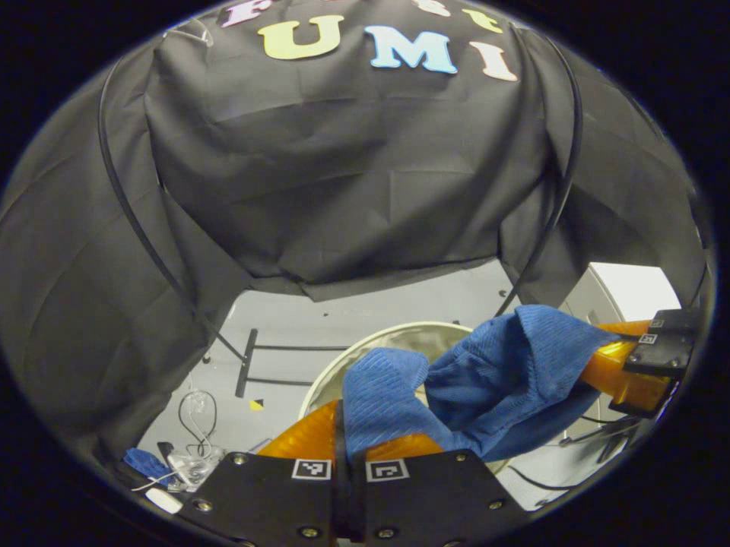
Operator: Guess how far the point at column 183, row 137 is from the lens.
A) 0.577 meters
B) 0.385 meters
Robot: A) 0.577 meters
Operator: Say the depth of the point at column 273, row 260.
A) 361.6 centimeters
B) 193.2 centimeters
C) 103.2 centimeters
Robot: C) 103.2 centimeters
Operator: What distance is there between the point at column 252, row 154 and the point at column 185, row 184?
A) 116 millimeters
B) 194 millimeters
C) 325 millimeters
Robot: C) 325 millimeters
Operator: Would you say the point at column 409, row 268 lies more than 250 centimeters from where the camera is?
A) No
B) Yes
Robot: A) No
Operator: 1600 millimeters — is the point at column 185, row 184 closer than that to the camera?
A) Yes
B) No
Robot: A) Yes
